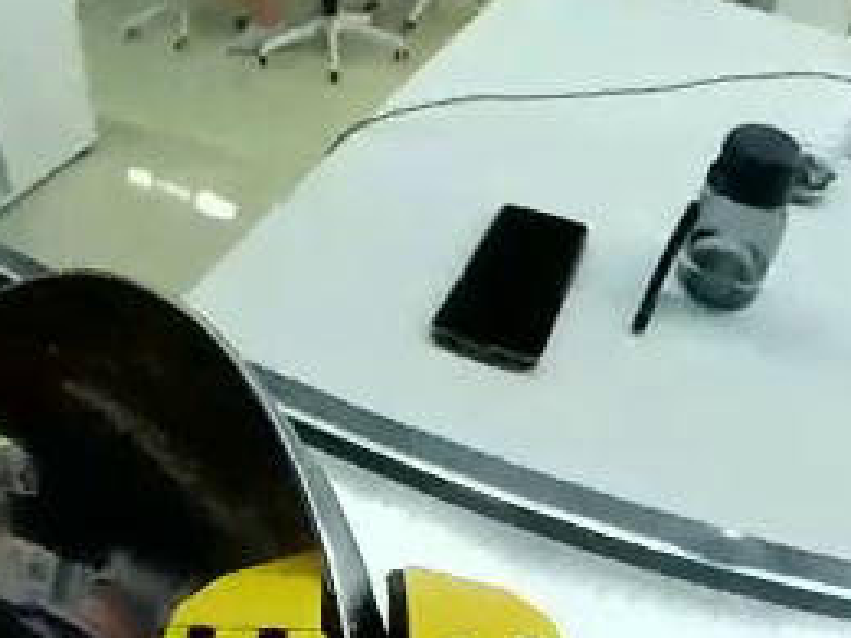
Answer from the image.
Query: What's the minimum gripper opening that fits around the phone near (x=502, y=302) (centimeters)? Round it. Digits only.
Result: 8
